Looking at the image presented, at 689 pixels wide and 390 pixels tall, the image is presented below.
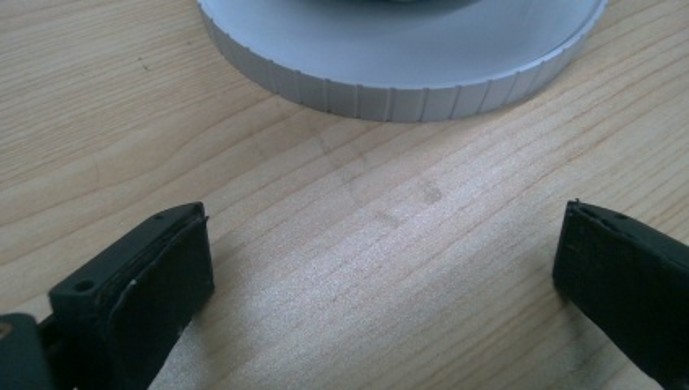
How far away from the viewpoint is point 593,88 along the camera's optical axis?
0.134m

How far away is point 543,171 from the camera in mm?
119

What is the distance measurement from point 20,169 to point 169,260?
0.094m

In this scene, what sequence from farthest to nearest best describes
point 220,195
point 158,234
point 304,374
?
point 220,195 > point 304,374 > point 158,234

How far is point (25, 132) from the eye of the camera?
0.413 ft

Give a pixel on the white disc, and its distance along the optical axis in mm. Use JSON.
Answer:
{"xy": [390, 98], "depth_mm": 117}

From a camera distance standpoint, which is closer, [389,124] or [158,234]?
[158,234]

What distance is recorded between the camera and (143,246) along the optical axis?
0.065 m

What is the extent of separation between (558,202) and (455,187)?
33 mm

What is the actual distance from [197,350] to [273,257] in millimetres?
32

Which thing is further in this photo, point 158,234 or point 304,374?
point 304,374

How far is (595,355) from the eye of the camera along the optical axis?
94 mm

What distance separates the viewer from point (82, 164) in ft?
0.393

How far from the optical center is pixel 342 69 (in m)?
0.128

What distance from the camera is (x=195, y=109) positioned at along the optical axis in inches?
5.12

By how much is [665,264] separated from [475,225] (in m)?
0.051

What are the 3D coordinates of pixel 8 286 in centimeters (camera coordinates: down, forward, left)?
(2.7, 10.2, 9.8)

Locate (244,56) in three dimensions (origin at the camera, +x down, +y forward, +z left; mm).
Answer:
(-50, 126, 36)
